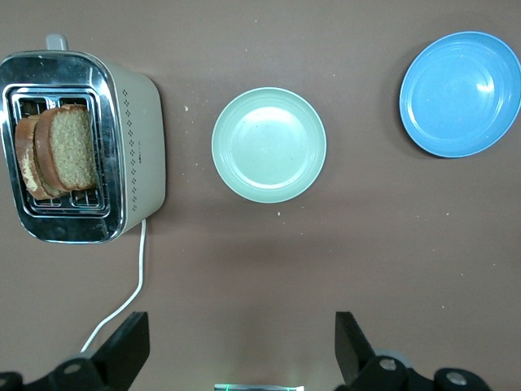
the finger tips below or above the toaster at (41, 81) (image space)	below
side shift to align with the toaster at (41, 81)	left: 0.263 m
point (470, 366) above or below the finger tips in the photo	below
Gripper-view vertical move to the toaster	up
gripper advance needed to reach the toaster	0.236 m
